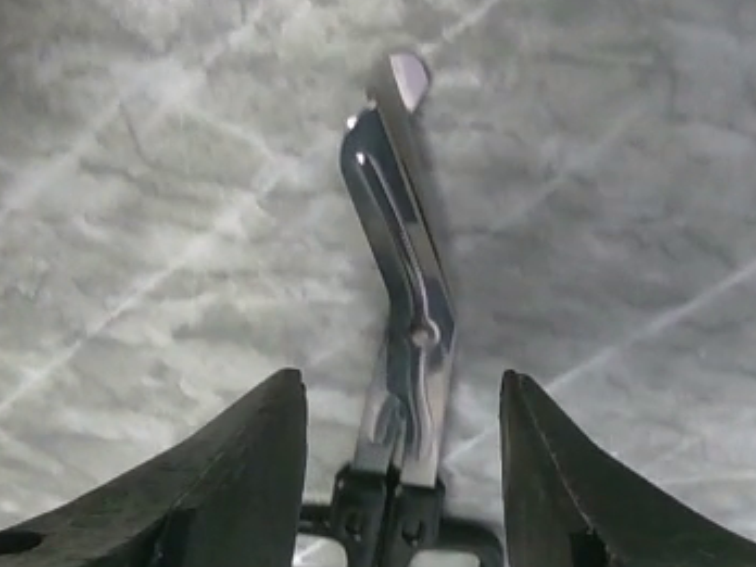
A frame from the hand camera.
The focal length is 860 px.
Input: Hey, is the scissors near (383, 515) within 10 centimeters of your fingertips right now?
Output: yes
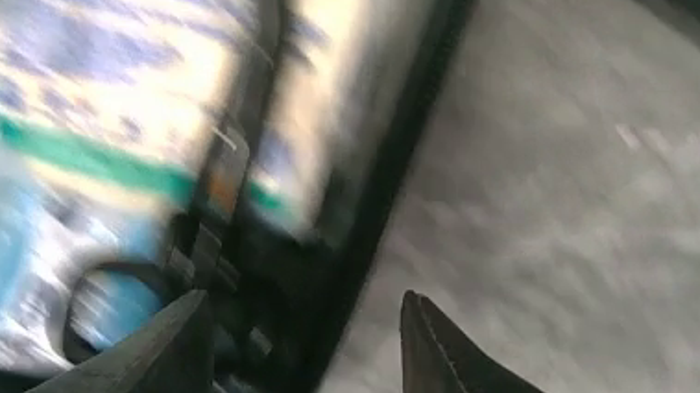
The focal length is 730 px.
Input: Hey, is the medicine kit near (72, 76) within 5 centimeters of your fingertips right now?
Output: no
